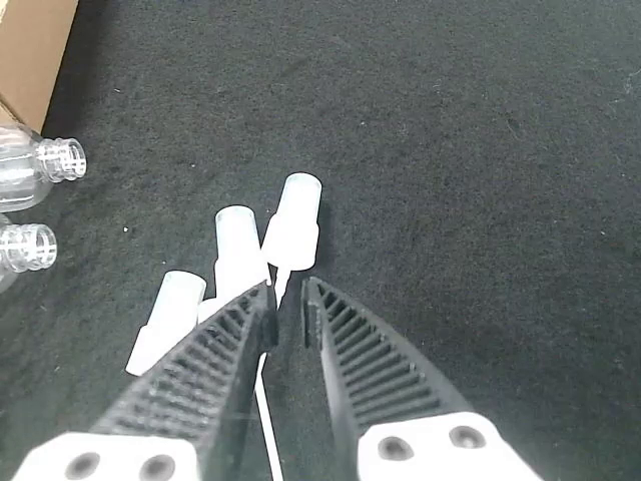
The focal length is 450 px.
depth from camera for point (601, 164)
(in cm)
The camera is 23.1 cm from point (601, 164).
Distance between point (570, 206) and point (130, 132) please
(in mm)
It's about 228 mm.
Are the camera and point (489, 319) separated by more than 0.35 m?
No
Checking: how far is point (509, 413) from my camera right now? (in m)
Looks like 0.178 m.
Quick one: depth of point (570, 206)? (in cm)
I'd estimate 22.1 cm.
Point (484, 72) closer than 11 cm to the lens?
No
